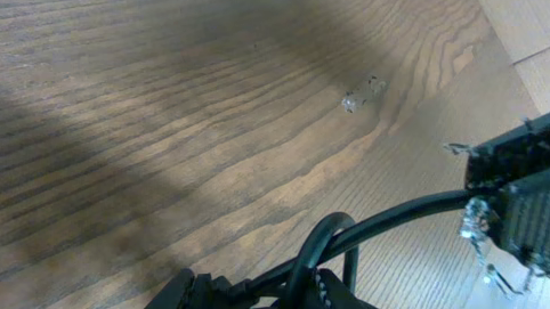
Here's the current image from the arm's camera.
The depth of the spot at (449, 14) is 0.565m.
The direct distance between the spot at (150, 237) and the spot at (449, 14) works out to 0.562m.
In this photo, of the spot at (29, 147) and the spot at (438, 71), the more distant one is the spot at (438, 71).
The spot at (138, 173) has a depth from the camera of 0.182m.
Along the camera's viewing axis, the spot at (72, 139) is 0.167m out.
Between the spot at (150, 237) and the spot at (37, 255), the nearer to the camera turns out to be the spot at (37, 255).
